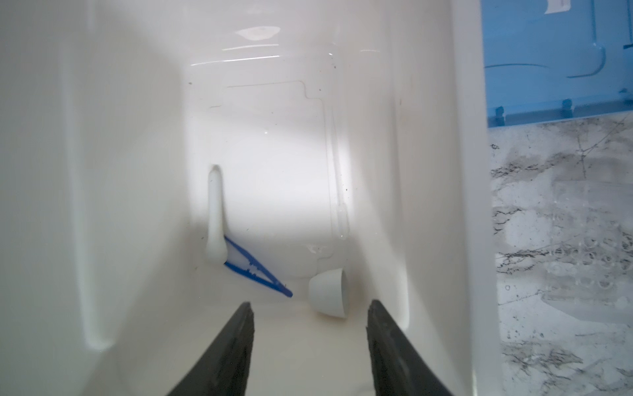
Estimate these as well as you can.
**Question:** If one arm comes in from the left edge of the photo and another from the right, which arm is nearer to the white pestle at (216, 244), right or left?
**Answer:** Left.

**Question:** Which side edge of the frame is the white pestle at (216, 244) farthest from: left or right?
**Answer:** Right.

